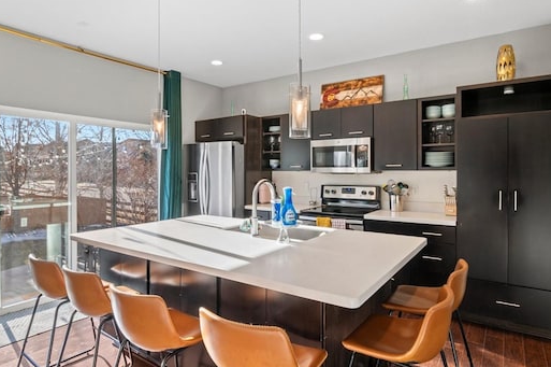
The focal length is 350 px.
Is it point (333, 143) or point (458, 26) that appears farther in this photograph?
point (333, 143)

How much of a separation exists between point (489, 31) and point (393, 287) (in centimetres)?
274

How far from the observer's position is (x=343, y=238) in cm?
238

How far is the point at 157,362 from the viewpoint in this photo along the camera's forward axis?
2.53m

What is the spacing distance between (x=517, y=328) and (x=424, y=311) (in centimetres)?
182

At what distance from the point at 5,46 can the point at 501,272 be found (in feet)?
16.4

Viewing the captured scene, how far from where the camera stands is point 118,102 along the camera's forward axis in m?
4.21

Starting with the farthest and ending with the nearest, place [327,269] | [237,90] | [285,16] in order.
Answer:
[237,90]
[285,16]
[327,269]

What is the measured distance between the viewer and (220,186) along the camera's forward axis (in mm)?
4702

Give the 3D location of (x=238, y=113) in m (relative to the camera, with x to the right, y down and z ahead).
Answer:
(-0.60, -1.14, 5.62)

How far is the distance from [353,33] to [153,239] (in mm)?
2728

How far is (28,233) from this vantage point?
3.54 m

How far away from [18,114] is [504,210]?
4.66 meters

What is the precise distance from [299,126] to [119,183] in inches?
118

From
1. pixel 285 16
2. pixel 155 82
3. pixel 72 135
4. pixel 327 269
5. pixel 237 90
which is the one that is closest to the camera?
pixel 327 269

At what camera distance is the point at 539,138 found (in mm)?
2974

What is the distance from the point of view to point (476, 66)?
3.72m

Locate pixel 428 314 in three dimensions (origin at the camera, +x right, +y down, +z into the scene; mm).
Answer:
(618, 531, 1455)

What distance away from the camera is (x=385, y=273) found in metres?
1.61

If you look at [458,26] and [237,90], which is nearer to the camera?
[458,26]

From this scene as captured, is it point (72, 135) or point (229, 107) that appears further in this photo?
point (229, 107)

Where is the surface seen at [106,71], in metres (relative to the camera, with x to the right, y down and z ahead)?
(-2.01, -1.33, 4.06)

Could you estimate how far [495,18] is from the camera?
10.5ft
